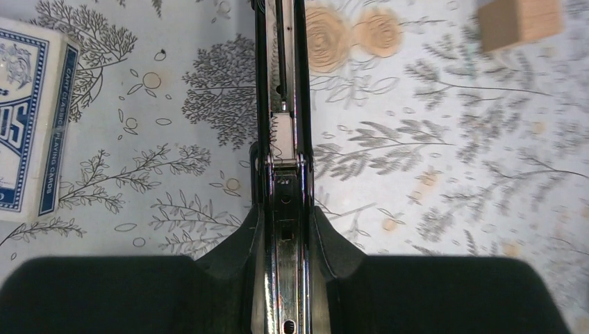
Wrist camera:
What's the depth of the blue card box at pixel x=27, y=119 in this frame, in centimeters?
about 13.5 cm
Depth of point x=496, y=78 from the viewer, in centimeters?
about 20.8 cm
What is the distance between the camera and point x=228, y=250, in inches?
about 3.4 in
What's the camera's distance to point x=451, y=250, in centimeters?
about 21.5 cm
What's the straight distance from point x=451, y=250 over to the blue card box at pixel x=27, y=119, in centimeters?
about 26.2 cm
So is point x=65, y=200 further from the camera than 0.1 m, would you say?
yes
